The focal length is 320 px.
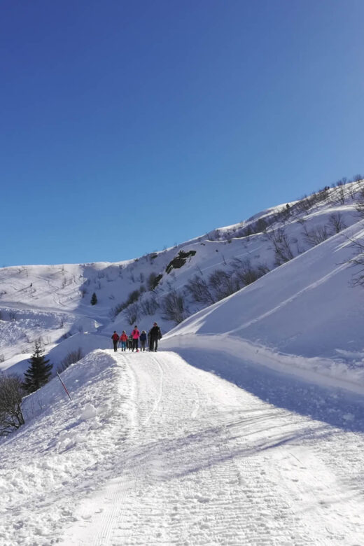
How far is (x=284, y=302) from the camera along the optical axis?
1534 cm

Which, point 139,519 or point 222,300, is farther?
point 222,300

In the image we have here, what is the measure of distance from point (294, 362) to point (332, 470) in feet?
19.3

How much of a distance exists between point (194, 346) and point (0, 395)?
15.1m

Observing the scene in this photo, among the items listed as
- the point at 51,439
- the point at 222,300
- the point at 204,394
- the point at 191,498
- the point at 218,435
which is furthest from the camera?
the point at 222,300

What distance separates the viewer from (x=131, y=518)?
2.88 metres

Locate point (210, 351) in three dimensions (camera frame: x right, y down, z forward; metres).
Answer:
(1.44, 4.00, 16.25)

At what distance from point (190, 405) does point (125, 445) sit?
2.25m

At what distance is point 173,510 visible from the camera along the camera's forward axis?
9.79 feet

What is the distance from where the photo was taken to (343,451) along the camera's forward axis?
420 centimetres

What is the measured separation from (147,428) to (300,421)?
8.75ft

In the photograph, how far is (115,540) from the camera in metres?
2.58

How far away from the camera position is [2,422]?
70.0ft

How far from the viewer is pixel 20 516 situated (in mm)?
3119

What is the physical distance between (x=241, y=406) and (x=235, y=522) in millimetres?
4100

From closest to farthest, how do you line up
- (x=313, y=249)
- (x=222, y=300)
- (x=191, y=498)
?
(x=191, y=498), (x=313, y=249), (x=222, y=300)

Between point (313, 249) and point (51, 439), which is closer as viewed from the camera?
point (51, 439)

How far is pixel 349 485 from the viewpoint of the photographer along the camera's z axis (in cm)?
331

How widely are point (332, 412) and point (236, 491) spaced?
138 inches

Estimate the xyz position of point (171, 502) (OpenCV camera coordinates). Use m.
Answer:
(-0.10, 2.25, 3.13)

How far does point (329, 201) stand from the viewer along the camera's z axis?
55.2 meters

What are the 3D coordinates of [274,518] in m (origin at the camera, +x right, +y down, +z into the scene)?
(0.79, 2.09, 2.73)
